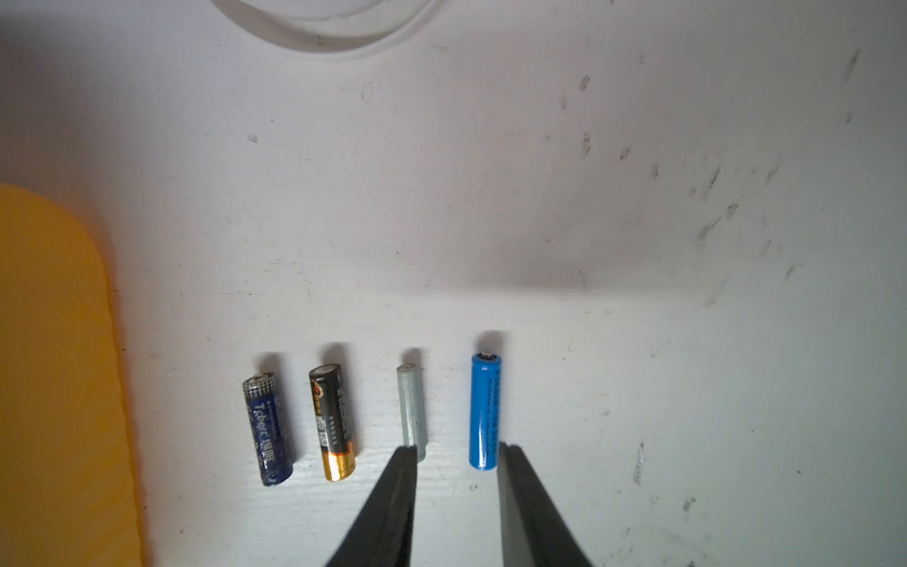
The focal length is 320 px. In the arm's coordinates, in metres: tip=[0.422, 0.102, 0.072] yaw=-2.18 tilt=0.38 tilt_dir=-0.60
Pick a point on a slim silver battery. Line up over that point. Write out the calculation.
Slim silver battery: pixel (407, 373)
Spot straight below the gripper: (455, 381)
Error right in the image: about -0.022 m
Error up in the image: about 0.007 m
Image right, in the arm's axes = (cos(yaw), sin(yaw)) = (cos(-2.18), sin(-2.18)) = (-0.572, -0.820)
Image up, in the arm's axes = (-sin(yaw), cos(yaw)) = (0.820, -0.572)
Move = error right * image right + error up * image up = -0.022 * (-0.572, -0.820) + 0.007 * (0.820, -0.572) = (0.018, 0.014) m
Goal = tip + move = (0.422, 0.102) + (0.018, 0.014) = (0.440, 0.116) m
Distance to move = sqrt(0.018^2 + 0.014^2) = 0.023 m
Lined up before moving (within 0.02 m)? 0.023 >= 0.02, so no
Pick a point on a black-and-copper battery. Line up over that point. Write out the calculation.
Black-and-copper battery: pixel (338, 457)
Spot straight below the gripper: (455, 381)
Error right in the image: about -0.054 m
Error up in the image: about -0.031 m
Image right, in the arm's axes = (cos(yaw), sin(yaw)) = (cos(-2.18), sin(-2.18)) = (-0.572, -0.820)
Image up, in the arm's axes = (-sin(yaw), cos(yaw)) = (0.820, -0.572)
Move = error right * image right + error up * image up = -0.054 * (-0.572, -0.820) + (-0.031) * (0.820, -0.572) = (0.005, 0.062) m
Goal = tip + move = (0.422, 0.102) + (0.005, 0.062) = (0.427, 0.164) m
Distance to move = sqrt(0.005^2 + 0.062^2) = 0.062 m
Lined up before moving (within 0.02 m)? 0.062 >= 0.02, so no
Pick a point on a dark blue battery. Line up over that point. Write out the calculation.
Dark blue battery: pixel (260, 388)
Spot straight below the gripper: (455, 381)
Error right in the image: about -0.089 m
Error up in the image: about 0.000 m
Image right, in the arm's axes = (cos(yaw), sin(yaw)) = (cos(-2.18), sin(-2.18)) = (-0.572, -0.820)
Image up, in the arm's axes = (-sin(yaw), cos(yaw)) = (0.820, -0.572)
Move = error right * image right + error up * image up = -0.089 * (-0.572, -0.820) + 0.000 * (0.820, -0.572) = (0.051, 0.073) m
Goal = tip + move = (0.422, 0.102) + (0.051, 0.073) = (0.473, 0.175) m
Distance to move = sqrt(0.051^2 + 0.073^2) = 0.089 m
Lined up before moving (within 0.02 m)? 0.089 >= 0.02, so no
